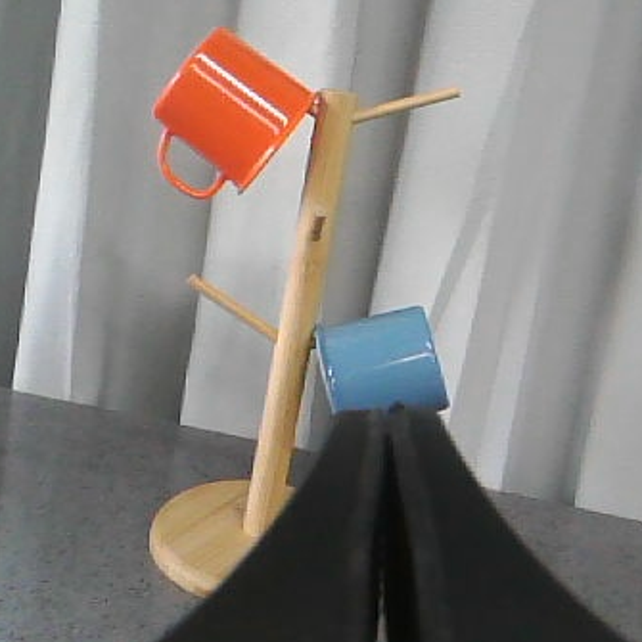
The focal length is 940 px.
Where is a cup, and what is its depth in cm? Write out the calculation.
Position in the image: (229, 104)
Edges: (170, 83), (269, 158)
Size in pixels = sqrt((269 - 170)**2 + (158 - 83)**2) = 124 px
Real size ~ 6.7 cm
Distance = focal length * real size / size in pixels = 940 * 6.7 / 124 = 50.8 cm
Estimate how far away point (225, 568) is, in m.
0.553
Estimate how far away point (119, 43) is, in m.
0.681
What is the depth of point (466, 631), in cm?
6.8
